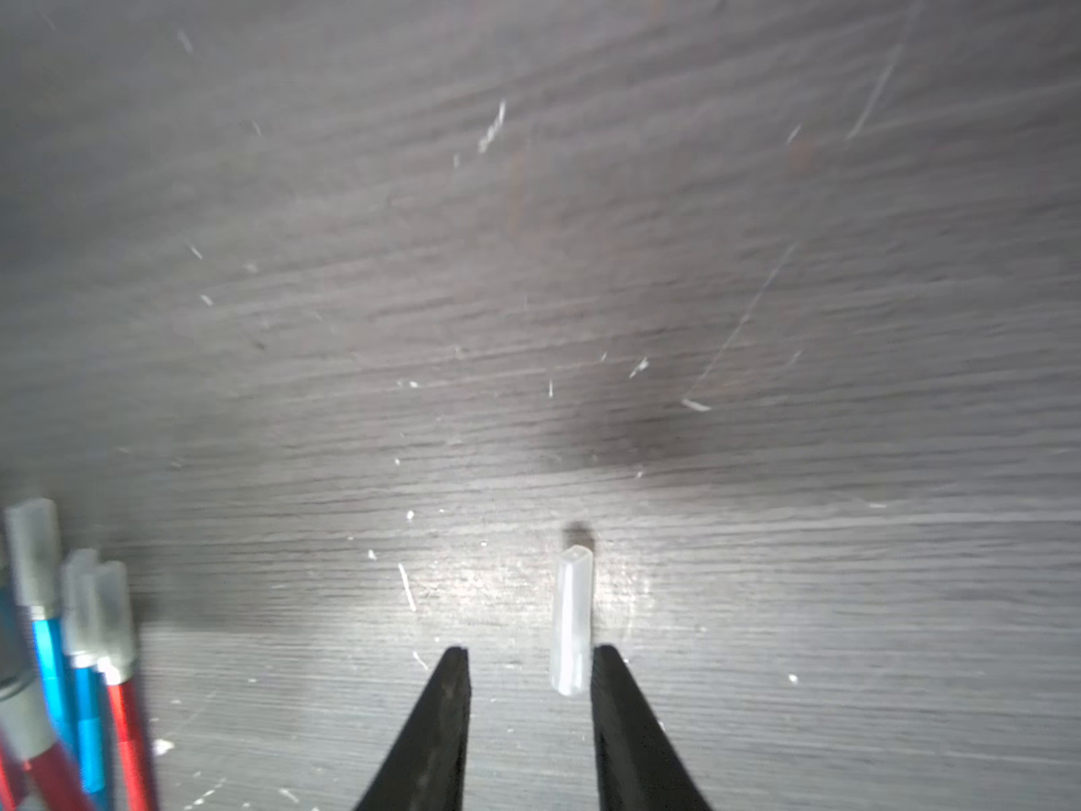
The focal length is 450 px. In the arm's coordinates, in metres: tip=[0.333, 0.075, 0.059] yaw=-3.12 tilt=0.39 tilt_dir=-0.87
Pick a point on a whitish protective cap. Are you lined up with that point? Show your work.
Whitish protective cap: at (32, 516)
Where the gripper would land: (581, 561)
Gap right in the image ≈ -0.231 m
Gap up in the image ≈ -0.009 m (as if seen from straight overhead; perspective puts the point's pixel above the landing spot)
Image right, in the arm's axes = (cos(yaw), sin(yaw)) = (cos(-3.12), sin(-3.12)) = (-1.000, -0.022)
Image up, in the arm's axes = (-sin(yaw), cos(yaw)) = (0.022, -1.000)
Move = gap right × image right + gap up × image up = -0.231 × (-1.000, -0.022) + (-0.009) × (0.022, -1.000) = (0.231, 0.014) m
New position = tip + move = (0.333, 0.075) + (0.231, 0.014) = (0.564, 0.089) m
Length of the move = √(0.231² + 0.014²) = 0.231 m
Lined up (within 0.02 m)? 0.231 ≥ 0.02, so no
